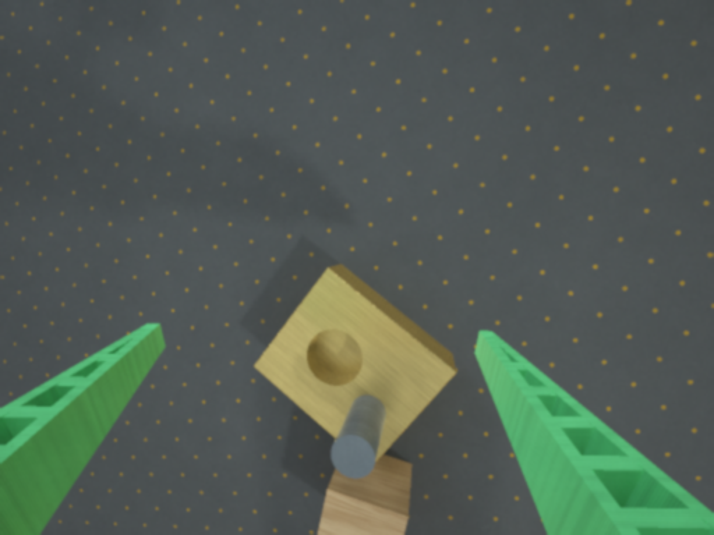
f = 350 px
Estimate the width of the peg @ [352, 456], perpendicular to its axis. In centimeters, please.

about 1.9 centimeters

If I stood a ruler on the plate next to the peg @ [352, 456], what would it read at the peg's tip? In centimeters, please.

about 3.8 centimeters

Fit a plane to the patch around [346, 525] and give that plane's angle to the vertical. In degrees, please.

about 90 degrees

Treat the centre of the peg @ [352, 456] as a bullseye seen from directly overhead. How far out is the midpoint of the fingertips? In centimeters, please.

about 5.7 centimeters

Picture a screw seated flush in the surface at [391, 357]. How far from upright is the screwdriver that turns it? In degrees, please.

about 0 degrees

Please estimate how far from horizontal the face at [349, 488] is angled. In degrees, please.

about 89 degrees

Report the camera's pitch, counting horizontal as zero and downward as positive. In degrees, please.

about 78 degrees

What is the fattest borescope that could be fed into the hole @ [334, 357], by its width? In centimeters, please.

about 3.1 centimeters

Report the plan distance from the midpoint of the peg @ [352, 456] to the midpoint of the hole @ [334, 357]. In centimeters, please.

about 3.4 centimeters

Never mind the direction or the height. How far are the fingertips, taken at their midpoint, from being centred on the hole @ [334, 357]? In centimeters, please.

about 3.1 centimeters

